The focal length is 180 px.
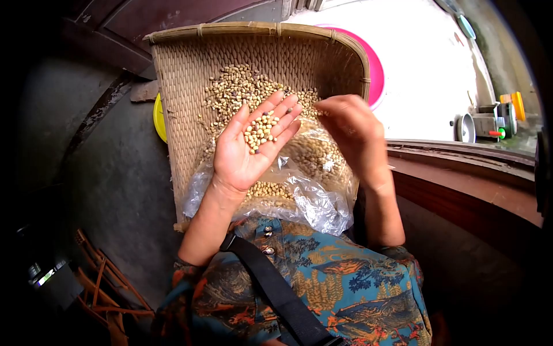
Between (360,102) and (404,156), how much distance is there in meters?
0.38

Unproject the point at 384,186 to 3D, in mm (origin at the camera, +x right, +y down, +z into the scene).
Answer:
(146, 19, 213)

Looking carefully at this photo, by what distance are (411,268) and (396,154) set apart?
429mm

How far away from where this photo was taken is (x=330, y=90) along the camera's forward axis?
335 millimetres

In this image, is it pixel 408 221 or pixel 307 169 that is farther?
pixel 408 221

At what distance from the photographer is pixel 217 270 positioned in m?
0.20

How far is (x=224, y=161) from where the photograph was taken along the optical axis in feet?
0.76

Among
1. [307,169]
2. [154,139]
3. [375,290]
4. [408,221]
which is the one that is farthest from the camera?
[154,139]

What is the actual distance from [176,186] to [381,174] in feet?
1.32

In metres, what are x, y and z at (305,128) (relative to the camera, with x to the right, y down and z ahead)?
(0.054, -0.086, 0.334)

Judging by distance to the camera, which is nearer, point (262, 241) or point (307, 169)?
point (262, 241)

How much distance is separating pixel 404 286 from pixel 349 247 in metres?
0.10

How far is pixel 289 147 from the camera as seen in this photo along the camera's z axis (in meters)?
0.33

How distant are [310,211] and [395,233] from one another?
7.06 inches

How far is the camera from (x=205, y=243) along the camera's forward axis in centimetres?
26.4

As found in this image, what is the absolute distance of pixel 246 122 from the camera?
24.8 centimetres

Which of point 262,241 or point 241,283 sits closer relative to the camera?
point 241,283

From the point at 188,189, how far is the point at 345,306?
0.32m

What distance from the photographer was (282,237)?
24.2 centimetres

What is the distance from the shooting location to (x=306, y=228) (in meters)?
0.25

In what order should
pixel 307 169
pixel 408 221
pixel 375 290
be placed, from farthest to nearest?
pixel 408 221 → pixel 307 169 → pixel 375 290

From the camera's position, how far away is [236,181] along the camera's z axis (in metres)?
0.25

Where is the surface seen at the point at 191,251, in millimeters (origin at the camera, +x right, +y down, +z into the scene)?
(-151, 139, 262)
